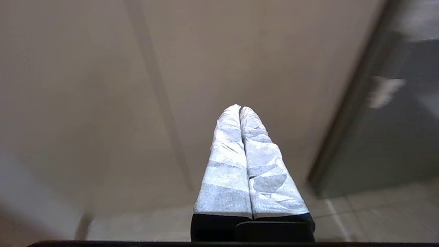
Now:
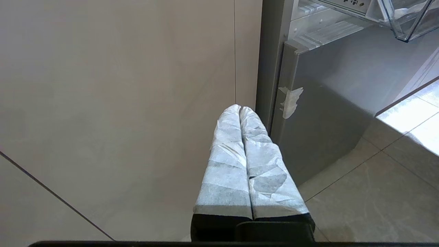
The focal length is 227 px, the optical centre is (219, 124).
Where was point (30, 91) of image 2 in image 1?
[186, 30]
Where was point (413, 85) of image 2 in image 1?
out of view
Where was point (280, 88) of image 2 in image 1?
[376, 77]
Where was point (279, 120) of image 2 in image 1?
[364, 109]
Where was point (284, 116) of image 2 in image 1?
[372, 106]
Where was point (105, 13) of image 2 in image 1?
out of view
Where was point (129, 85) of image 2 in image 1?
[249, 42]
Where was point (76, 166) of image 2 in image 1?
[189, 100]
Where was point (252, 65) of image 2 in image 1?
[354, 49]
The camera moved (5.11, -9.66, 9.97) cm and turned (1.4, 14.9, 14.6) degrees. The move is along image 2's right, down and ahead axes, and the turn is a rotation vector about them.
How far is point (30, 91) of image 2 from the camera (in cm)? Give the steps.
Same point in image 1: (186, 30)
Lens distortion: small
Corrected for the turn = (186, 30) rotated by (-1.4, -14.9, -14.6) degrees = (98, 48)
Shift in x = 98 - 30 = 68 px
Pixels from centre = 98 - 219 = -121 px
Depth = (focal length · move right - pixels from centre · move ahead) / shift = (227 · 5.11 - (-121) · 9.97) / 68 = (1159.97 - (-1206.37)) / 68 = 2366.34 / 68 = 34.8 cm
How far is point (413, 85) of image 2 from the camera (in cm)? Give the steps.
Same point in image 1: out of view, so can't triangulate
Depth by eye ≈ 141.4 cm
